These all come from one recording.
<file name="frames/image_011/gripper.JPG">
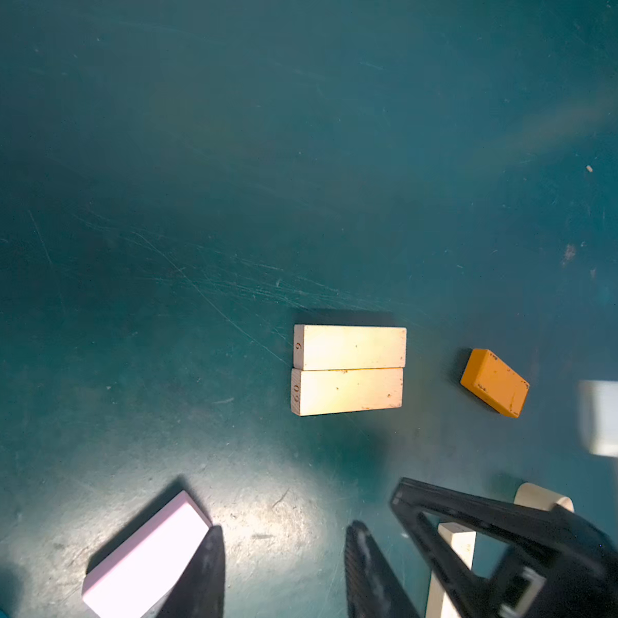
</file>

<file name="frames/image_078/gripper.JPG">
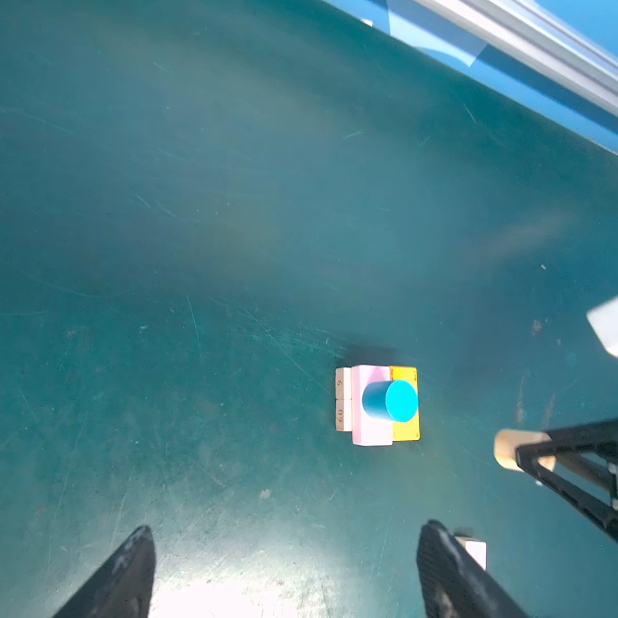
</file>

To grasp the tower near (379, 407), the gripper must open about 7 cm.
